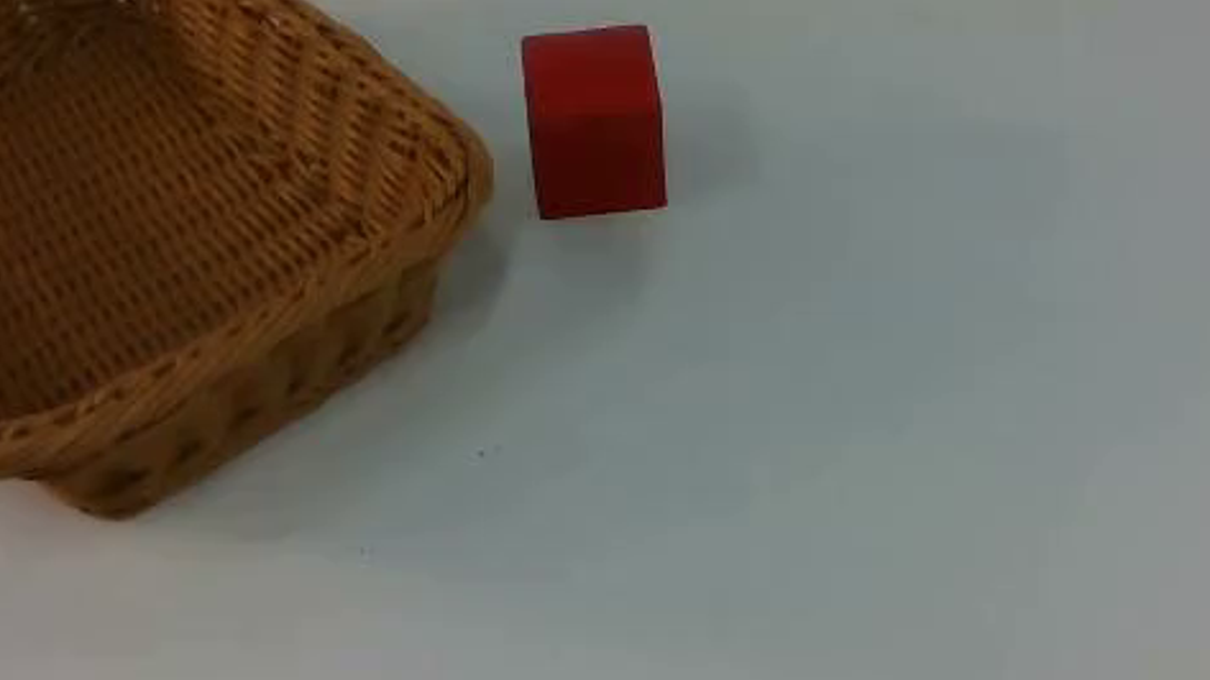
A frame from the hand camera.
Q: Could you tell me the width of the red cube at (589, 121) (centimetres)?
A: 4.9
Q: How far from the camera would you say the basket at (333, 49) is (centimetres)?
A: 55.2
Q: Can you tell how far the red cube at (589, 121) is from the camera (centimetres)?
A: 55.0
